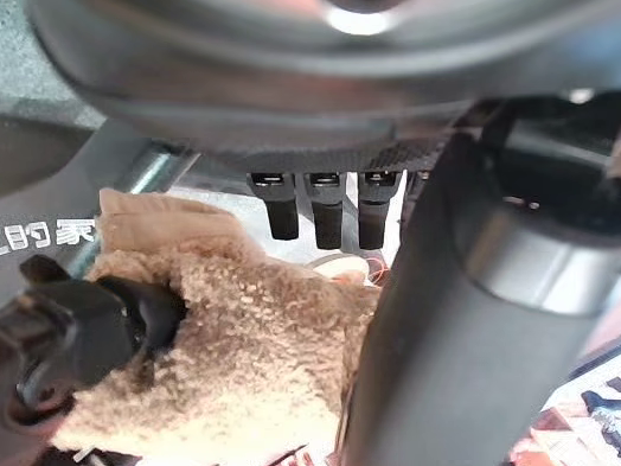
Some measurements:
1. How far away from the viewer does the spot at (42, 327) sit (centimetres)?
~9.6 cm
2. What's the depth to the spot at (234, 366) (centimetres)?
~10.7 cm
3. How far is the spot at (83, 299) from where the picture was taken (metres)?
~0.108 m
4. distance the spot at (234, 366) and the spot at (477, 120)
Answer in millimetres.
~92 mm
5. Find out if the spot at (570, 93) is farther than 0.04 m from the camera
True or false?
true
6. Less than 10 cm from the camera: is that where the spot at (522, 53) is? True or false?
true
